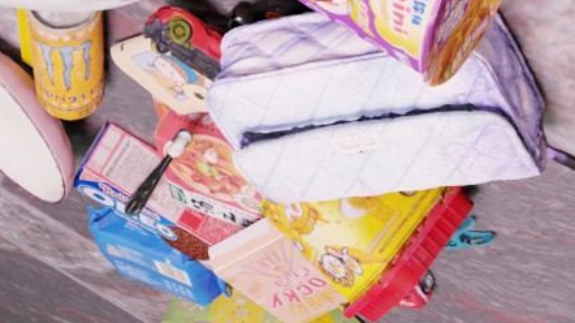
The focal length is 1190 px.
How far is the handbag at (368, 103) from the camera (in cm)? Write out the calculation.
Edges: (210, 116), (535, 84)
Actual size ≈ 20.6 cm
Apparent size = √((535 - 210)² + (116 - 84)²) = 327 px
Depth = focal length · actual size / apparent size = 1190 · 20.6 / 327 = 75.0 cm
